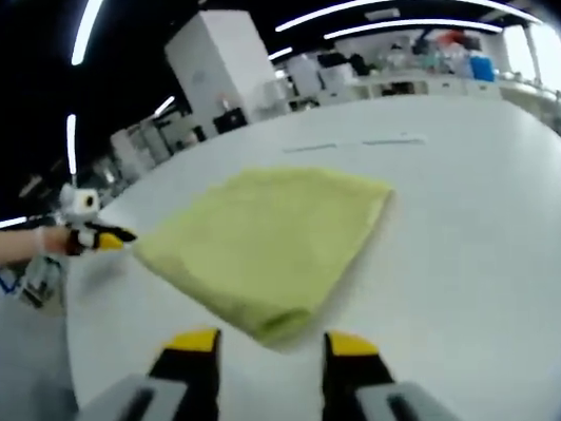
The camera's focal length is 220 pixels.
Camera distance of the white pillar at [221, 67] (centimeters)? The camera is 232.6 centimeters from the white pillar at [221, 67].
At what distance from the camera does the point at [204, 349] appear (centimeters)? I'd estimate 7.9 centimeters.
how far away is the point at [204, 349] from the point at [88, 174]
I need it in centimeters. That's roughly 614.2 centimeters.
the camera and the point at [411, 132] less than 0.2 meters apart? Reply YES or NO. NO.
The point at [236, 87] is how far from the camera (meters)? That's 2.466 meters.
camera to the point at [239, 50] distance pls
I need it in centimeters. 243.1 centimeters.
